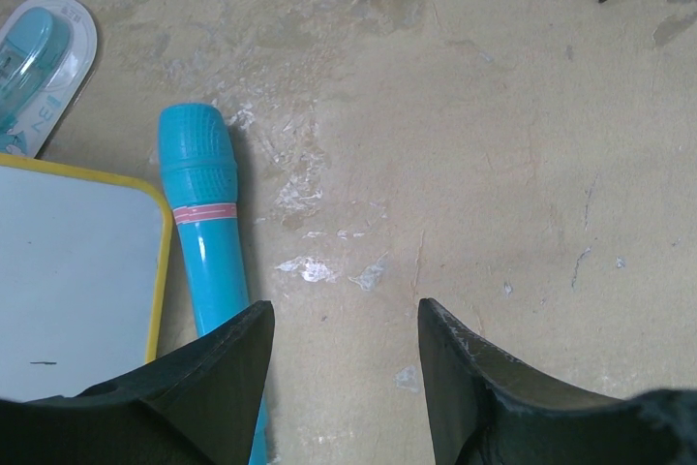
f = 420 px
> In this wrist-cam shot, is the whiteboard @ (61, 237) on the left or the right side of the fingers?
Left.
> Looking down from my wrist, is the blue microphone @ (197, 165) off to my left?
Yep.
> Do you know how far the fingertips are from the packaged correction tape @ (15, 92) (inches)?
11.8 in.
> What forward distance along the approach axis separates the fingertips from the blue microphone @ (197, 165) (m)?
0.110 m.
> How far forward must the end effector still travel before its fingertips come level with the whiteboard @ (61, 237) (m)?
0.062 m.
